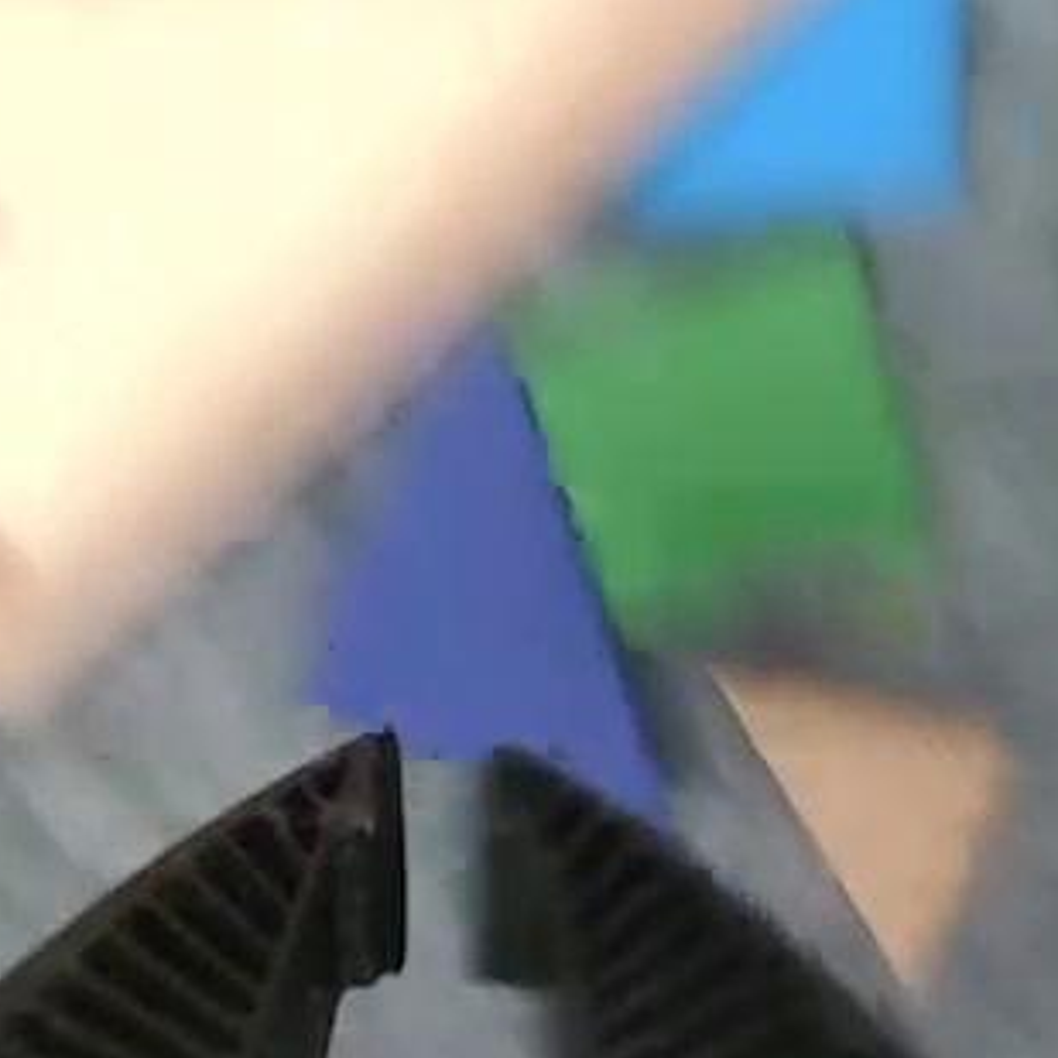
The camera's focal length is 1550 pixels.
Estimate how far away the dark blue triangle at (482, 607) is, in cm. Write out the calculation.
True size ~ 3.0 cm
Edge pixels: (319, 663), (588, 572)
Apparent size = sqrt((588 - 319)**2 + (663 - 572)**2) = 284 px
Depth = focal length * true size / apparent size = 1550 * 3.0 / 284 = 16.4 cm
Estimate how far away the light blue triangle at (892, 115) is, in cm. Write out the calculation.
True size ~ 2.5 cm
Edge pixels: (770, 17), (960, 169)
Apparent size = sqrt((960 - 770)**2 + (169 - 17)**2) = 243 px
Depth = focal length * true size / apparent size = 1550 * 2.5 / 243 = 15.9 cm
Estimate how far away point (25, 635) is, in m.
0.16
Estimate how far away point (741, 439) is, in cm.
15.9
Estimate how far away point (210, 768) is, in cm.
17.6
